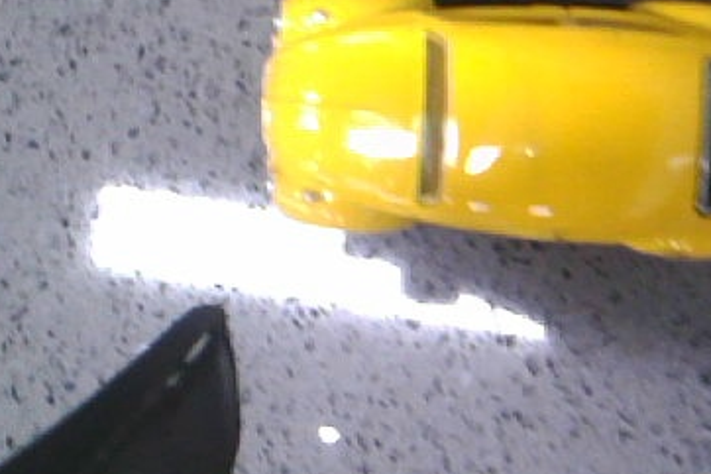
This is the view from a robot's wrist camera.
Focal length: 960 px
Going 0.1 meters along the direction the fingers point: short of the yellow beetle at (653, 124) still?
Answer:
No.
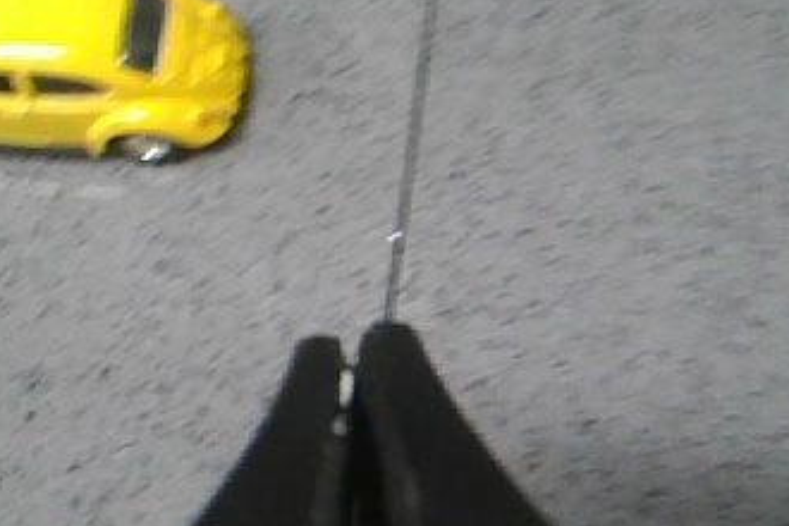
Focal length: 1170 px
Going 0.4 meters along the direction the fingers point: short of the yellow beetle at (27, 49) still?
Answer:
No.
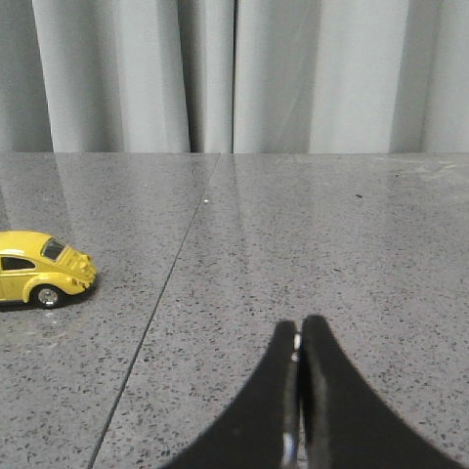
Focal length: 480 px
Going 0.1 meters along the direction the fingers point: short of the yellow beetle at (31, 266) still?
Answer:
Yes.
